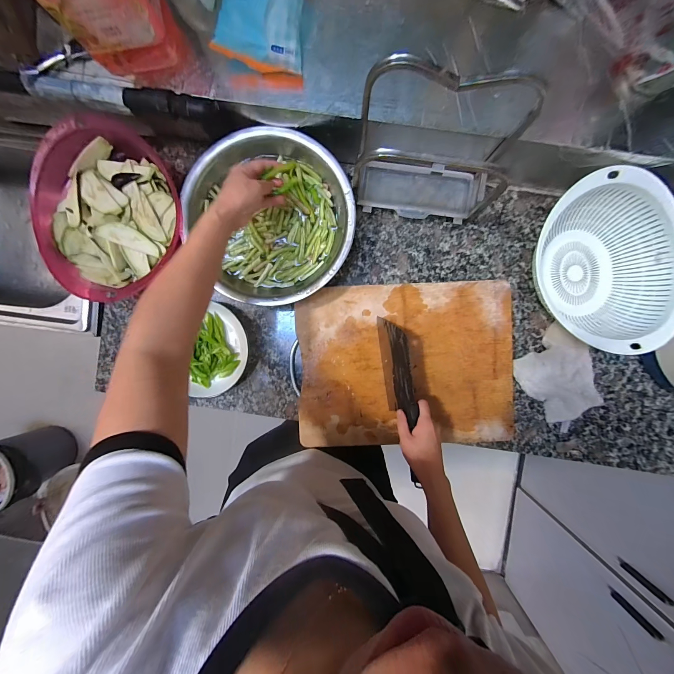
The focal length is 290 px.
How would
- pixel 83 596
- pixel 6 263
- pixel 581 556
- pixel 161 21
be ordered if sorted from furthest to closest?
pixel 581 556
pixel 6 263
pixel 161 21
pixel 83 596

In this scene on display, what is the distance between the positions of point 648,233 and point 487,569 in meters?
1.44

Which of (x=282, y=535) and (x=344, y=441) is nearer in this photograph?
(x=282, y=535)

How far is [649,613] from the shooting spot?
70.7cm

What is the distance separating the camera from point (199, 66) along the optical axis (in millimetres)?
422

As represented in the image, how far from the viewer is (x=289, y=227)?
1.663ft

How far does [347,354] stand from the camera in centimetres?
53.4

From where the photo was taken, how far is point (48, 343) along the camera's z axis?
5.099 feet

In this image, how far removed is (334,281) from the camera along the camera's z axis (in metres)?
0.55

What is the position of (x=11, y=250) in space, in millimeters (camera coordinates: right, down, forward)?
(-822, -219, 743)

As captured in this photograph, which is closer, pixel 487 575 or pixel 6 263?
pixel 6 263

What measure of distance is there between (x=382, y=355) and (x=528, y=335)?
27.7cm

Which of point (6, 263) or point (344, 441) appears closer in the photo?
point (344, 441)

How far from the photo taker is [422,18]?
15.68 inches

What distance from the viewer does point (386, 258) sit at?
54.7 centimetres

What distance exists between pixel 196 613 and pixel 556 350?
612mm

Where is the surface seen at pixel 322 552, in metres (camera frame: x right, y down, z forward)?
(-0.010, 0.151, 0.206)

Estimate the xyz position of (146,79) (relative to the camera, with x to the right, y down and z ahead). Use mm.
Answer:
(-272, -368, 420)

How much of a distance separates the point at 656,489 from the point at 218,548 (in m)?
0.99

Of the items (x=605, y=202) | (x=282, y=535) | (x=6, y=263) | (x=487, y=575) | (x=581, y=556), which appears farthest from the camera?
(x=487, y=575)

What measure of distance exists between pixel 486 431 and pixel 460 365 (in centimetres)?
13.0

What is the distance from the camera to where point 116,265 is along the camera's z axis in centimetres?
48.7

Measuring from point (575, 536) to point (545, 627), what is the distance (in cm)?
36.0
